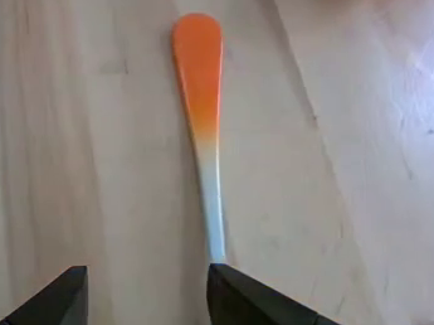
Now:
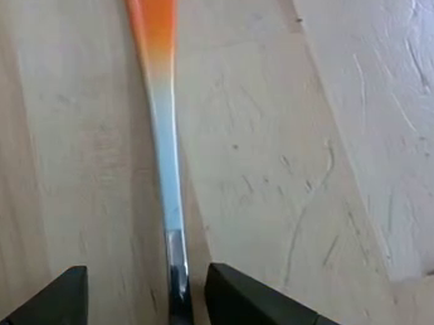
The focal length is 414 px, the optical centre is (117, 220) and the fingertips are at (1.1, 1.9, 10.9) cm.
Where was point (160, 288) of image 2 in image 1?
out of view
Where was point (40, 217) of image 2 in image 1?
[105, 256]
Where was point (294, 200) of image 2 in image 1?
[312, 261]
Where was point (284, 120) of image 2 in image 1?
[304, 196]
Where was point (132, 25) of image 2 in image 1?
[183, 103]
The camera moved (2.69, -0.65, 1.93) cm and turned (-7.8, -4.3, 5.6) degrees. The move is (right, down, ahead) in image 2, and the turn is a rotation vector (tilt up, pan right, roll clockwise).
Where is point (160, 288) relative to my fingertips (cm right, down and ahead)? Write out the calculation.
Same point in image 1: out of view, so can't triangulate
Depth ≈ 10.7 cm
Right of the camera = (x - centre x) · depth / focal length = (160 - 117) · 10.7 / 414 = 1.1 cm
Down from the camera = (y - centre y) · depth / focal length = (288 - 220) · 10.7 / 414 = 1.8 cm
Offset = (right, down, depth) - fingertips = (1.1, 1.8, 10.7) - (1.1, 1.9, 10.9) = (0.0, -0.1, -0.2) cm
Would closing now pinch that exact spot? yes
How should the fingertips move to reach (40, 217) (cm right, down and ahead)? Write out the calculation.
Same point in image 1: (105, 256)
Lens distortion: small
With the camera's turn undone = (105, 256) rotated by (7.8, 4.3, -5.6) degrees = (137, 199)
Parallax in x = 137 - 40 = 97 px
Pixels from centre = 137 - 117 = 20 px
Depth = (focal length · move right - pixels from centre · move ahead) / parallax = (414 · 2.69 - 20 · 1.93) / 97 = (1113.66 - 38.6) / 97 = 1075.06 / 97 = 11.1 cm
Right of the camera = (x - centre x) · depth / focal length = (40 - 117) · 11.1 / 414 = -2.1 cm
Down from the camera = (y - centre y) · depth / focal length = (217 - 220) · 11.1 / 414 = -0.1 cm
Offset = (right, down, depth) - fingertips = (-2.1, -0.1, 11.1) - (1.1, 1.9, 10.9) = (-3.2, -2.0, 0.2) cm
Would closing now pinch that exact spot? maybe
